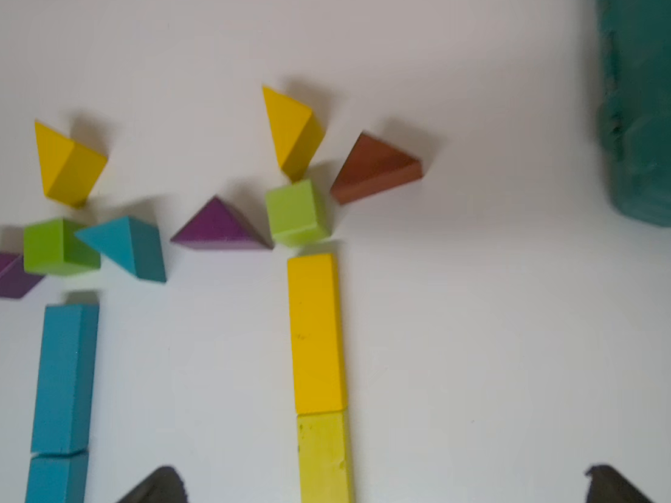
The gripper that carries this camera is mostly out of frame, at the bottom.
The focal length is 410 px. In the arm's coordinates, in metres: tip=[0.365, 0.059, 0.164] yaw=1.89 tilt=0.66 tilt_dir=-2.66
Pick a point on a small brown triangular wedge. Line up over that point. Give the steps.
Small brown triangular wedge: pixel (374, 168)
Going straight down, the gripper lands at: (412, 401)
Error right in the picture ≈ -0.021 m
Error up in the picture ≈ 0.133 m
Picture right, in the arm's axes = (cos(yaw), sin(yaw)) = (cos(1.89), sin(1.89)) = (-0.314, 0.949)
Picture up, in the arm's axes = (-sin(yaw), cos(yaw)) = (-0.949, -0.314)
Move = error right · picture right + error up · picture up = -0.021 · (-0.314, 0.949) + 0.133 · (-0.949, -0.314) = (-0.120, -0.062) m
Goal = tip + move = (0.365, 0.059) + (-0.120, -0.062) = (0.245, -0.003) m
Distance to move = √((-0.120)² + (-0.062)²) = 0.135 m
Lined up already (within 0.02 m)? 0.135 ≥ 0.02, so no
